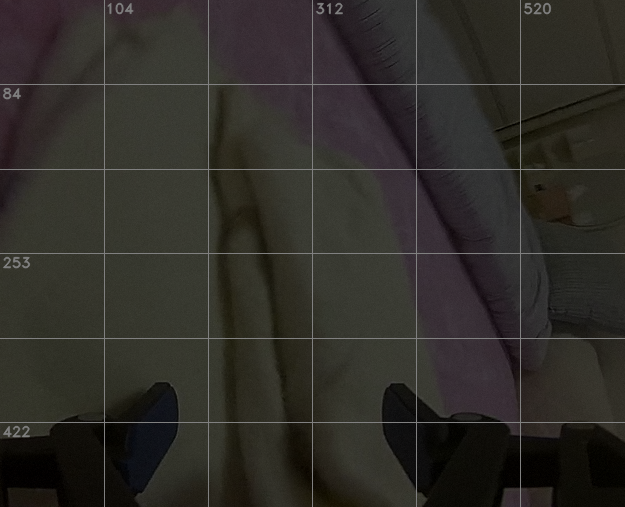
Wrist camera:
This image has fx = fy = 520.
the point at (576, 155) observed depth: 77.8 in
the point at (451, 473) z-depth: 3.1 in
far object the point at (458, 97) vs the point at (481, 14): The point at (481, 14)
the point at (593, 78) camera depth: 80.0 in
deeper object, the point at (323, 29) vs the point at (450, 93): The point at (450, 93)
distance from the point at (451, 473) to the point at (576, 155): 88.0 in
